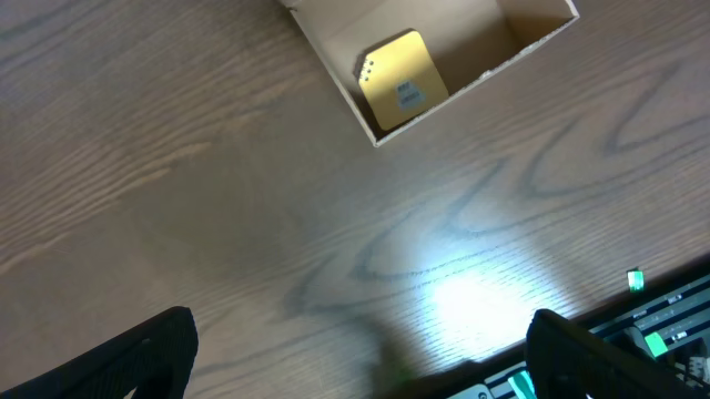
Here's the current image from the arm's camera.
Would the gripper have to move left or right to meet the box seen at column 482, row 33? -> Right, as far as I can tell.
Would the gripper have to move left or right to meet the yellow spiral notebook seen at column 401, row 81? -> Right, as far as I can tell.
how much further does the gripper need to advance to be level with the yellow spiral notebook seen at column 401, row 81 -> That'd be 32.8 centimetres.
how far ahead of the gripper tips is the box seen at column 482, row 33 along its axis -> About 34.9 centimetres.
